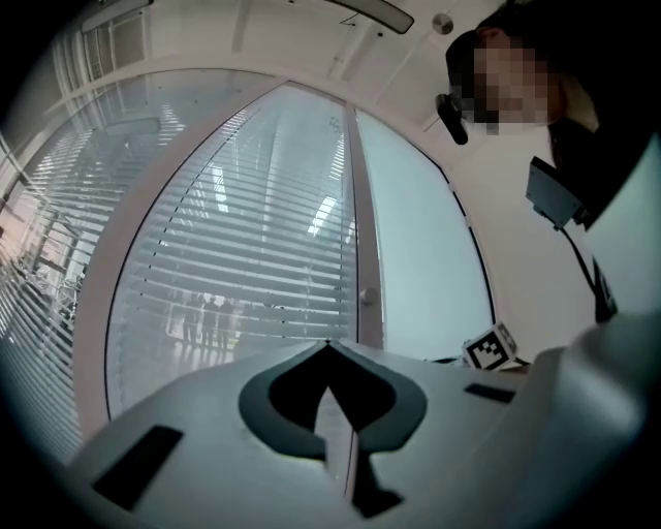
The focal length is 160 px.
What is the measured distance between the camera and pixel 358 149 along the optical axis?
1.545 ft

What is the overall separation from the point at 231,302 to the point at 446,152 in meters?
2.16

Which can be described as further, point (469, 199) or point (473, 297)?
point (469, 199)

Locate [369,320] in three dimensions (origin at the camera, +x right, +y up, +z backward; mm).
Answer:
(70, -100, -260)

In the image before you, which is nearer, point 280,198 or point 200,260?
point 200,260

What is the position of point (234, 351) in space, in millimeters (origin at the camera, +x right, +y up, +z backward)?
(-130, -121, -179)

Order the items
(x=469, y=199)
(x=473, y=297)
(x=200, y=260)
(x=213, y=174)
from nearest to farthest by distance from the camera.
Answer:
(x=200, y=260) → (x=213, y=174) → (x=473, y=297) → (x=469, y=199)

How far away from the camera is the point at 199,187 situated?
22.0cm

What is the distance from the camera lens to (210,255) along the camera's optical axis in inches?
7.91

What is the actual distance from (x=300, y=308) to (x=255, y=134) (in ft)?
1.45

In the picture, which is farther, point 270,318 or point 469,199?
point 469,199

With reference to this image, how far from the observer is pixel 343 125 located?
54.3 cm

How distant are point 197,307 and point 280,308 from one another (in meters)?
0.12

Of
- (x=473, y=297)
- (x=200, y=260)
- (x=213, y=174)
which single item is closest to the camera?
(x=200, y=260)

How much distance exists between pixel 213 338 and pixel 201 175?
0.29 meters

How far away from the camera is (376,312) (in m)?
0.27

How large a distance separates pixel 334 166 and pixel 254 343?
0.44m

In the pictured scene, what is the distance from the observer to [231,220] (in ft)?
0.76

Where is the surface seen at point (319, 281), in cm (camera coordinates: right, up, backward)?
(-1.7, -3.0, -26.2)

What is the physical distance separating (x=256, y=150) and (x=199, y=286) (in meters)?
0.32

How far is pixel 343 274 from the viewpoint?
0.936 feet

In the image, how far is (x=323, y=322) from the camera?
242 mm

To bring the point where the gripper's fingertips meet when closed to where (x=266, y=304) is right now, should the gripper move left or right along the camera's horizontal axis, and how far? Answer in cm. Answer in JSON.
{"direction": "left", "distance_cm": 10.0}

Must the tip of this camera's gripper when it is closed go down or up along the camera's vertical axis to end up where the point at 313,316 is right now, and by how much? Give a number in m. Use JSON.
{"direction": "down", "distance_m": 0.030}

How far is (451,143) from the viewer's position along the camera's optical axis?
3.871 feet

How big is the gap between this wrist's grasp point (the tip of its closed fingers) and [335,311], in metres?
0.15

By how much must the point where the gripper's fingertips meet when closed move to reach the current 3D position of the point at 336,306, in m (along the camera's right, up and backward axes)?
(0.004, -0.019, -0.150)
